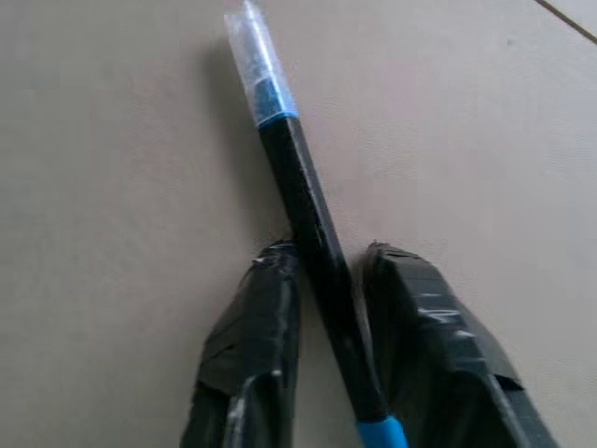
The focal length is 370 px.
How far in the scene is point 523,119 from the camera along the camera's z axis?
116 millimetres

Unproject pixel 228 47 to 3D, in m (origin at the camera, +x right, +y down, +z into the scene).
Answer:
(-0.020, -0.053, 0.108)

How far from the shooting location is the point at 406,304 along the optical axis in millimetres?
67

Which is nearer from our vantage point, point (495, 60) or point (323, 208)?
point (323, 208)

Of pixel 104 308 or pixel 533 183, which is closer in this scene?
pixel 104 308

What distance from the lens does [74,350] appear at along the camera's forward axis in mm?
89

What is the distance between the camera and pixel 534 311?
0.343 feet

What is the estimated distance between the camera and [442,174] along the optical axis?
4.26 inches

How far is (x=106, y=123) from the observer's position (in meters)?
0.10

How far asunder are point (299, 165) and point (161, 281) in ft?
0.15

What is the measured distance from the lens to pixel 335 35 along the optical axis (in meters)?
0.11

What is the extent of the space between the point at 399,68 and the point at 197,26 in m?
0.06

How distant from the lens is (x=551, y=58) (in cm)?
12.2

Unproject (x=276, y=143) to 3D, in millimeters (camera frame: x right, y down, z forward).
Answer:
(-4, -21, 95)

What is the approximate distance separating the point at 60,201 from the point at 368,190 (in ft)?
0.27

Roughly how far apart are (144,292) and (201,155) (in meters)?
0.04
